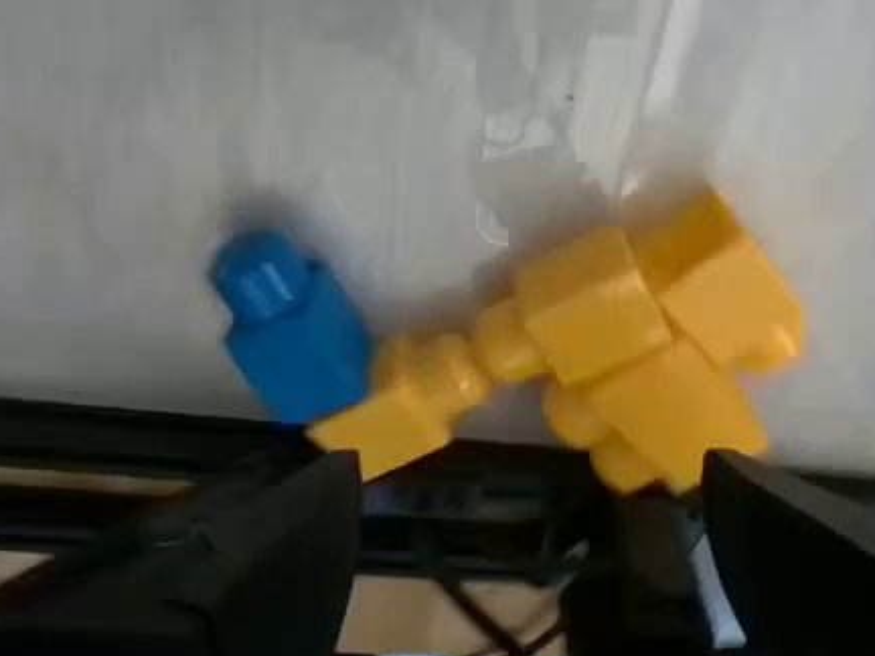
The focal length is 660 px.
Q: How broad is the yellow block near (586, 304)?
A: Approximately 39 mm
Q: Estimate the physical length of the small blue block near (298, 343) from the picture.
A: Approximately 65 mm
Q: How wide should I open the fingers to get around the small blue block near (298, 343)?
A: Approximately 41 mm
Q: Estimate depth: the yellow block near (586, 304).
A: Approximately 201 mm
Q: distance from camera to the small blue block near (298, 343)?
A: Approximately 208 mm
